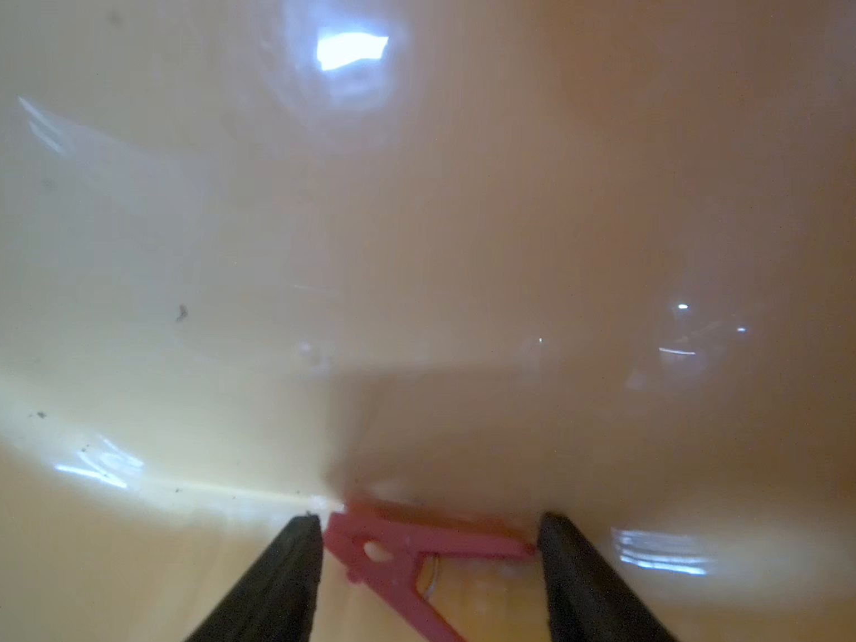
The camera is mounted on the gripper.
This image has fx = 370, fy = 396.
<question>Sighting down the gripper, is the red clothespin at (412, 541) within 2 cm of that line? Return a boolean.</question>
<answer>True</answer>
